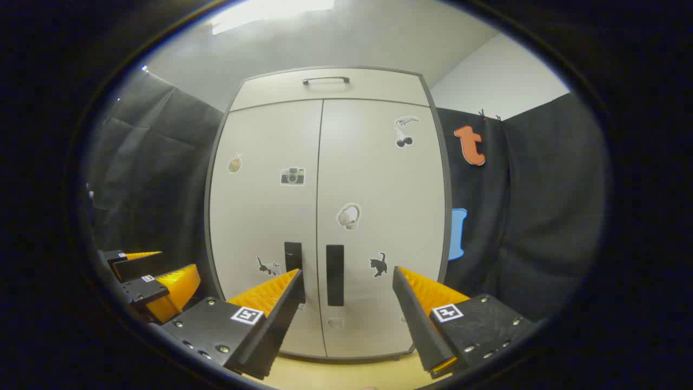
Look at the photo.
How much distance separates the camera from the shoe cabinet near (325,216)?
289 mm or so.
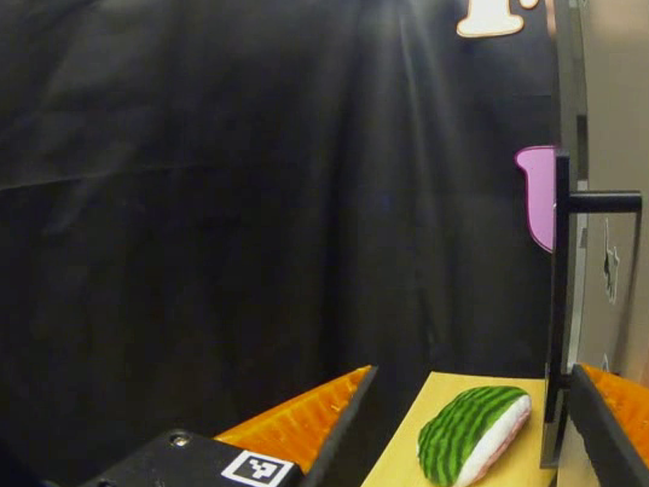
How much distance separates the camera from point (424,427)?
662 mm or so.
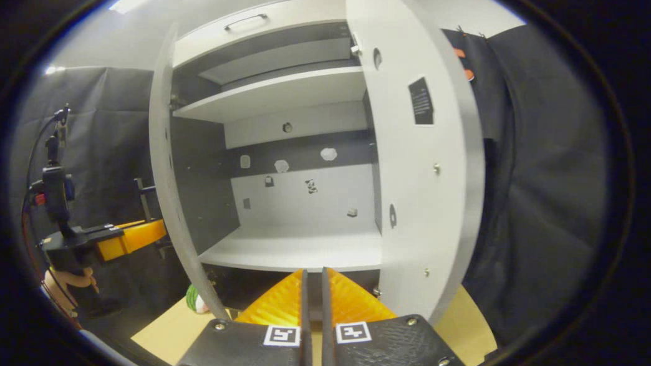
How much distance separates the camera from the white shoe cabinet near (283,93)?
460 mm or so.
